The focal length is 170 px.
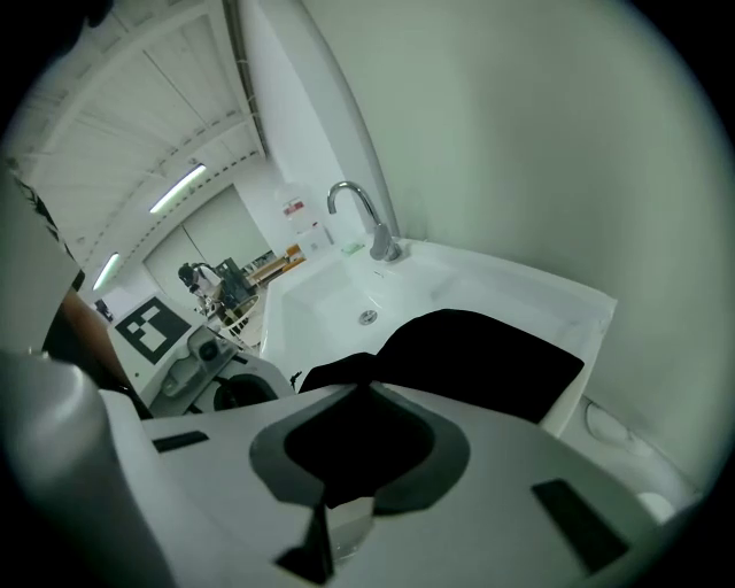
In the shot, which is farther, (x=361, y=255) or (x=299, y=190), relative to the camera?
(x=299, y=190)

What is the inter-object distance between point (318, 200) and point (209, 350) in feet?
4.360

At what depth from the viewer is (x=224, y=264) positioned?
3.431 metres

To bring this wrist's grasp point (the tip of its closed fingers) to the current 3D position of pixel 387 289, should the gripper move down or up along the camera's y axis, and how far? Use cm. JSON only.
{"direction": "up", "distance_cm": 6.8}

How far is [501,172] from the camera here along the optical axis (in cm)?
26.5

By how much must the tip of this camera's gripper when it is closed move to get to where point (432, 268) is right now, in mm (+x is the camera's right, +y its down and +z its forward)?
(168, -119, 300)

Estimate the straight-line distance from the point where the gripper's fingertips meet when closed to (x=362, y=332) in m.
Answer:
0.434

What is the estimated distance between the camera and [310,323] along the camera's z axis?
2.102 ft

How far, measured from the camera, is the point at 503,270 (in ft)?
0.851

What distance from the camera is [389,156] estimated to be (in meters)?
0.525

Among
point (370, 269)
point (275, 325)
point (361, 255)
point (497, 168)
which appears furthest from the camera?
point (361, 255)

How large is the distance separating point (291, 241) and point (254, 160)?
2.203 m

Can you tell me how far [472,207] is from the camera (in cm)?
38.3

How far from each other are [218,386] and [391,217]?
781mm

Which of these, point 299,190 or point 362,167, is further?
point 299,190

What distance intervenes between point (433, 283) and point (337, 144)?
628 millimetres

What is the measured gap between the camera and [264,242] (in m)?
3.865

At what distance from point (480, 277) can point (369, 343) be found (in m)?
0.335

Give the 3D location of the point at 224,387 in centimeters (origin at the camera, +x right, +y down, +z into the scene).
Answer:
(-12.6, 8.2, 11.7)

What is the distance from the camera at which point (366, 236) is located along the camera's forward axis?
2.379ft

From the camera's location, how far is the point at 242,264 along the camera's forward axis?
3896 mm

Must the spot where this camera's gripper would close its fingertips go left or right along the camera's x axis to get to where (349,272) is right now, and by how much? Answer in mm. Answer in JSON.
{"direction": "left", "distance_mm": 67}

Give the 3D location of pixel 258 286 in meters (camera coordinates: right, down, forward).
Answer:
(-2.632, -0.207, 3.828)

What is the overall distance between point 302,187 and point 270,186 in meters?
3.014

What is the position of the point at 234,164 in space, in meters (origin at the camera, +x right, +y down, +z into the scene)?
(-3.095, -3.062, 2.890)

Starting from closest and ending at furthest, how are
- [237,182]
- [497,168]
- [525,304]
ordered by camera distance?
[525,304], [497,168], [237,182]

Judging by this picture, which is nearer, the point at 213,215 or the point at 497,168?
the point at 497,168
